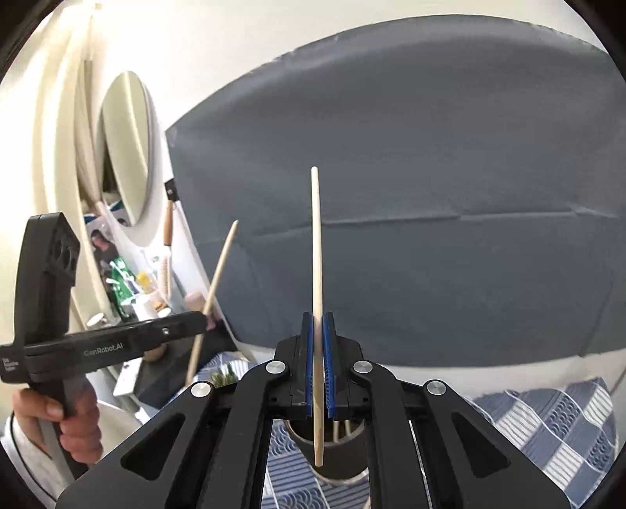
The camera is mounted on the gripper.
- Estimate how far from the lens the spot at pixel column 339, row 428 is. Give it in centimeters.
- Roughly 25.3 centimeters.
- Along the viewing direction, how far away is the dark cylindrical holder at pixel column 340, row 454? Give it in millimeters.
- Roughly 203 millimeters.
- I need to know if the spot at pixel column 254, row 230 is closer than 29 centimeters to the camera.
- Nope.
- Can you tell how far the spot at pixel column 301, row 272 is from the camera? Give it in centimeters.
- Roughly 44.7 centimeters.
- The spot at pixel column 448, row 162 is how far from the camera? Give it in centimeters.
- Roughly 26.0 centimeters.
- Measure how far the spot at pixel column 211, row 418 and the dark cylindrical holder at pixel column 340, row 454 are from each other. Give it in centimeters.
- Roughly 22.8 centimeters.
